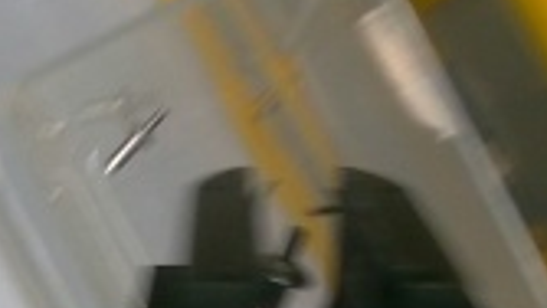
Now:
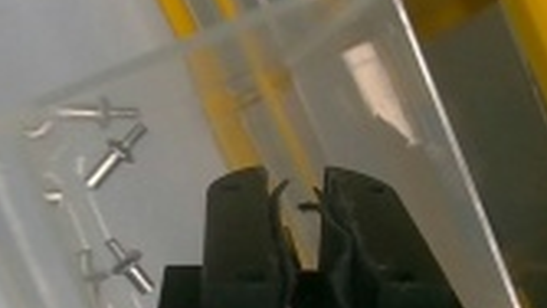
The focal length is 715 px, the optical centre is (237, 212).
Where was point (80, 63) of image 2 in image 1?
[104, 84]
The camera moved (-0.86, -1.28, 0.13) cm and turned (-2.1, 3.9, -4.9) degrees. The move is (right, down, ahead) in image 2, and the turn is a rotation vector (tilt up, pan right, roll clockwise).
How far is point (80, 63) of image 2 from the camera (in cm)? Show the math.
Match in image 1: (104, 84)
Lens distortion: small
Without the rotation = (104, 84) rotated by (2.1, -3.9, 4.9) degrees = (65, 41)
Parallax in y = 41 − 63 = -22 px
Pixels from centre = 41 − 212 = -171 px
Depth = (focal length × move down − pixels from centre × move ahead) / parallax = (715 × (-1.28) − (-171) × 0.13) / (-22) = (-915.2 − (-22.23)) / (-22) = -892.97 / (-22) = 40.6 cm
